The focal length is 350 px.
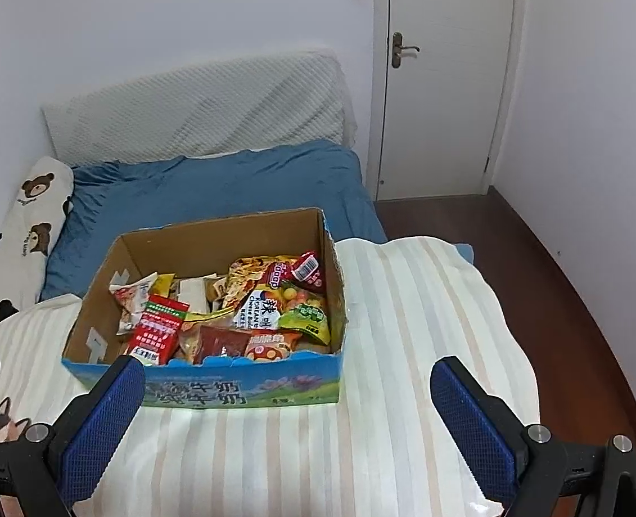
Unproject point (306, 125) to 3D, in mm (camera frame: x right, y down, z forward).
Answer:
(-47, -654, 1617)

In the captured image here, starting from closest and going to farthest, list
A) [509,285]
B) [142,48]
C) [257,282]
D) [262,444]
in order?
[262,444] < [257,282] < [142,48] < [509,285]

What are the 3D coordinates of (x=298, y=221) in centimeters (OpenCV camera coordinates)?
(-3.3, -6.2, 58.0)

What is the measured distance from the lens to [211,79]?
1.348m

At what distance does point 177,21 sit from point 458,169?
1773 mm

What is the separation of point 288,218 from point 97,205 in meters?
1.347

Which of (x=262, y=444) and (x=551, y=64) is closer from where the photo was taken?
(x=262, y=444)

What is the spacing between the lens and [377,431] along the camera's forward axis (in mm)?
393

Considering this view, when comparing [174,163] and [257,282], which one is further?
[174,163]

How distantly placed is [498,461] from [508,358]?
44.4 centimetres

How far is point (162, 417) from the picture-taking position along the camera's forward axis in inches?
16.85

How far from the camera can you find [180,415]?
1.417ft

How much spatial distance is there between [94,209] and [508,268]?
2.226 m

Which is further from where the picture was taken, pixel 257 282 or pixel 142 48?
pixel 142 48

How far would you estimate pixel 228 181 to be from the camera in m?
1.485

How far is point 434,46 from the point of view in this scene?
1.425 metres

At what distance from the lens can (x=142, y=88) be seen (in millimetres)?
1300

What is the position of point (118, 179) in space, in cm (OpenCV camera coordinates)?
(-105.3, -43.0, 158.3)

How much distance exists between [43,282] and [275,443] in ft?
4.266

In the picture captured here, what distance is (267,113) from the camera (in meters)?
1.534

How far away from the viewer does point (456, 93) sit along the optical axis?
5.374 feet

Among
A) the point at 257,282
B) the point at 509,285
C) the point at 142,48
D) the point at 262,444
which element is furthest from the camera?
the point at 509,285

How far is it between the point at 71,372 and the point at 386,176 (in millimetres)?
1887
